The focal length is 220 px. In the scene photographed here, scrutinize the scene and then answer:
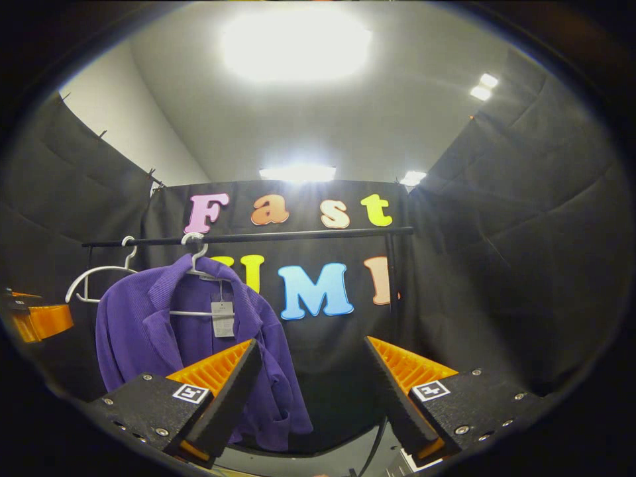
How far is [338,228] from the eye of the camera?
121.0cm

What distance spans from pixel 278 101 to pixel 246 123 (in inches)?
19.73

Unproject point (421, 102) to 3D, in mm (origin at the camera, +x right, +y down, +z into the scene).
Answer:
(1124, -1672, 1650)

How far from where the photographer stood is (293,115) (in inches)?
77.45

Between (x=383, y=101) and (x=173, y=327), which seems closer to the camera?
(x=173, y=327)

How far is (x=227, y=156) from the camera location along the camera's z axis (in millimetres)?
2536

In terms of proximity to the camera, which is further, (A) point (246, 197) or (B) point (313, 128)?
(B) point (313, 128)

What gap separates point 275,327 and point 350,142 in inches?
104.34

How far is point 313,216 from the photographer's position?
1248mm

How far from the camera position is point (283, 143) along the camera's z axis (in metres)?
2.436

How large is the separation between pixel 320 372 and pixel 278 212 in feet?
3.326

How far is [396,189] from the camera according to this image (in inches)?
55.71

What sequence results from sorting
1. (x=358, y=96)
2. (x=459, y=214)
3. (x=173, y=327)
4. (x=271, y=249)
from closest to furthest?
(x=173, y=327)
(x=459, y=214)
(x=271, y=249)
(x=358, y=96)

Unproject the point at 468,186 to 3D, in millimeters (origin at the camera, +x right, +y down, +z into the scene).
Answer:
(626, -249, 705)

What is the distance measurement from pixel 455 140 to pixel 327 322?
1131mm

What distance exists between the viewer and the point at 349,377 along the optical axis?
791 millimetres

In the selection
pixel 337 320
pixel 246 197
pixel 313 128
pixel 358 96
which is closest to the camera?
pixel 337 320

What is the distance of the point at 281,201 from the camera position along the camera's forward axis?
4.274ft

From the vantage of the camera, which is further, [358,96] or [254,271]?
[358,96]

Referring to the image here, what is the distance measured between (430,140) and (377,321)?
2.658 m

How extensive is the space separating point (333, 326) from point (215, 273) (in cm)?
69.1

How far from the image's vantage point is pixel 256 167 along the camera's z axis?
286.8cm

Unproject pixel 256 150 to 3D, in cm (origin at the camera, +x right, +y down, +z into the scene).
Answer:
(-79.3, -131.2, 250.6)
